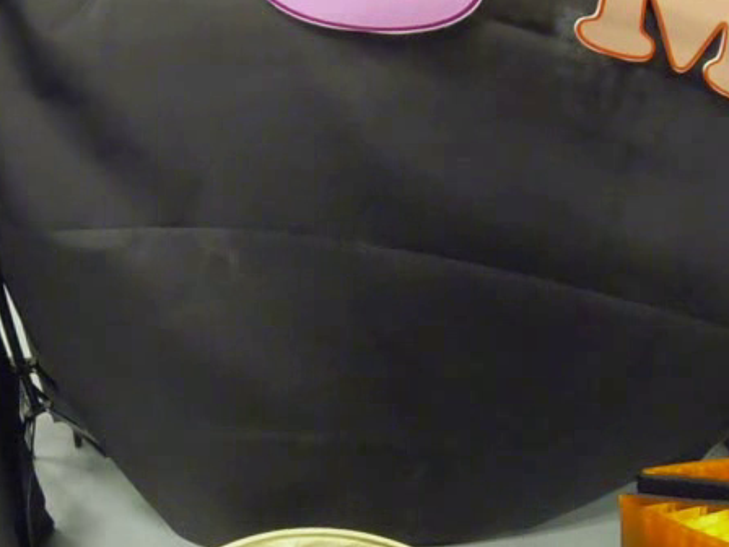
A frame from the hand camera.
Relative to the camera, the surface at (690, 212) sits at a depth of 20.1 inches.
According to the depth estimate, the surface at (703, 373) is 23.3 inches from the camera.
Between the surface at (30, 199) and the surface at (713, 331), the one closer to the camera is the surface at (30, 199).
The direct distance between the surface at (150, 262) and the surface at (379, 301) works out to 9.2 inches.
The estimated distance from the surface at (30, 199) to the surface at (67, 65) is 6.5 inches.
